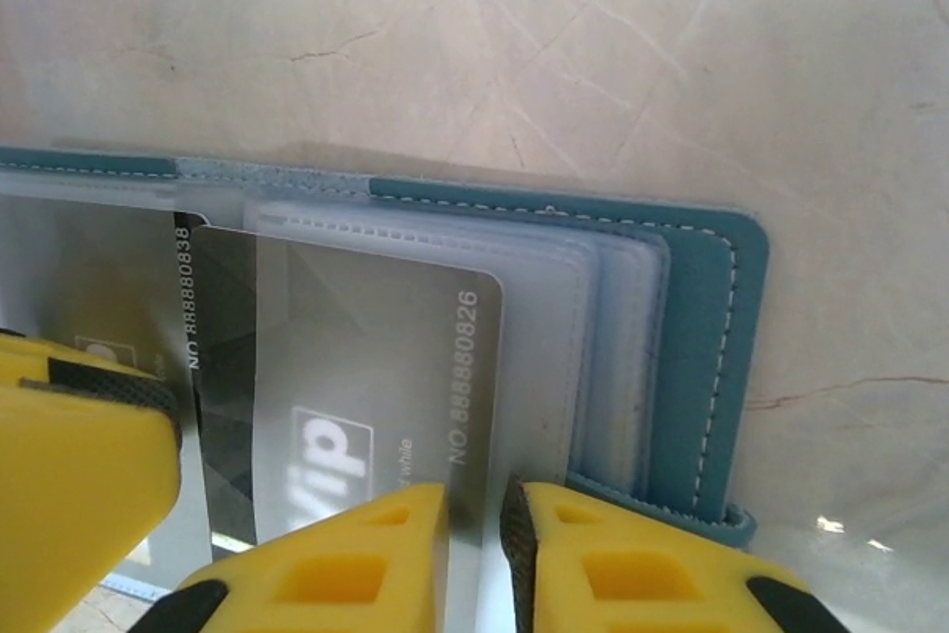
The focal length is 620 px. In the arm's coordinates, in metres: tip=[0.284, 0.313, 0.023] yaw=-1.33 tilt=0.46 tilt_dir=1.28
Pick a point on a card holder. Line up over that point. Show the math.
Card holder: at (704, 358)
Going straight down, the gripper lands at: (483, 514)
Gap right in the image ≈ 0.029 m
Gap up in the image ≈ 0.026 m
Image right, in the arm's axes = (cos(yaw), sin(yaw)) = (cos(-1.33), sin(-1.33)) = (0.238, -0.971)
Image up, in the arm's axes = (-sin(yaw), cos(yaw)) = (0.971, 0.238)
Move = gap right × image right + gap up × image up = 0.029 × (0.238, -0.971) + 0.026 × (0.971, 0.238) = (0.032, -0.022) m
Target = tip + move = (0.284, 0.313) + (0.032, -0.022) = (0.316, 0.291) m
Length of the move = √(0.032² + (-0.022)²) = 0.039 m
Lined up to begin with (within 0.02 m)? 0.039 ≥ 0.02, so no
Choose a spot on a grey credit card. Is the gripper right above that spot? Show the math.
Grey credit card: at (357, 358)
Going straight down, the gripper lands at: (483, 514)
Gap right in the image ≈ -0.019 m
Gap up in the image ≈ 0.022 m
Image right, in the arm's axes = (cos(yaw), sin(yaw)) = (cos(-1.33), sin(-1.33)) = (0.238, -0.971)
Image up, in the arm's axes = (-sin(yaw), cos(yaw)) = (0.971, 0.238)
Move = gap right × image right + gap up × image up = -0.019 × (0.238, -0.971) + 0.022 × (0.971, 0.238) = (0.017, 0.024) m
Target = tip + move = (0.284, 0.313) + (0.017, 0.024) = (0.301, 0.337) m
Length of the move = √(0.017² + 0.024²) = 0.029 m
Lined up (within 0.02 m)? 0.029 ≥ 0.02, so no
